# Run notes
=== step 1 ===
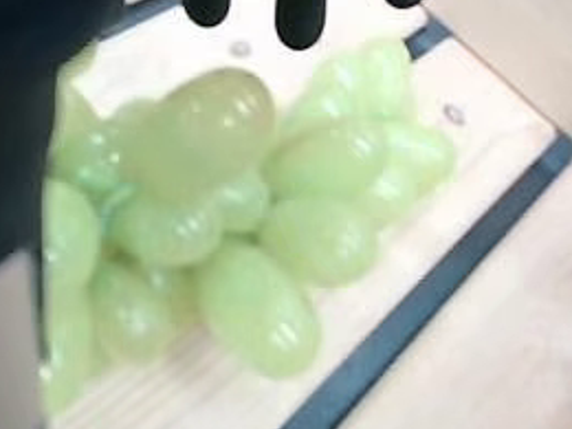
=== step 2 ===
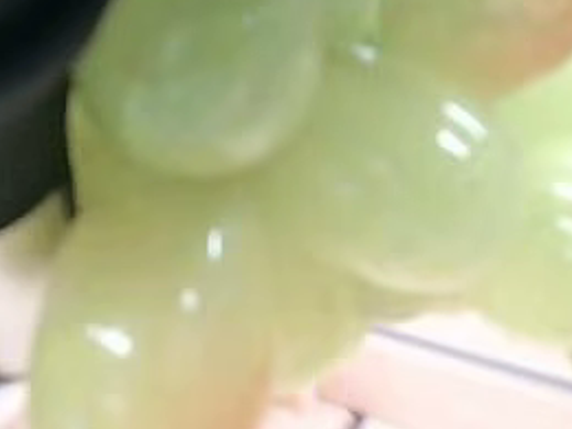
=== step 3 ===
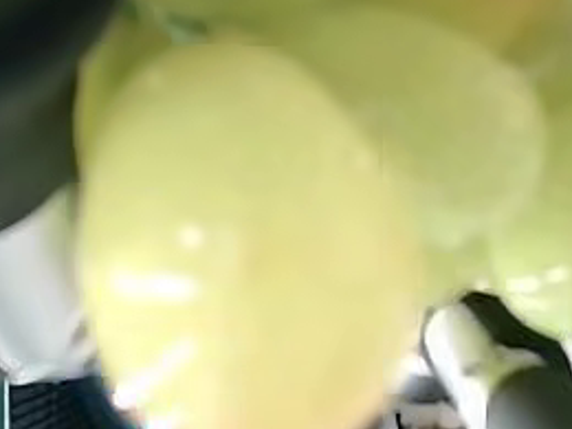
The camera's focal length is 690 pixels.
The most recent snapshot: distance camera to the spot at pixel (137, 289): 6.6 centimetres
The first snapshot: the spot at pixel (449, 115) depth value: 30.7 centimetres
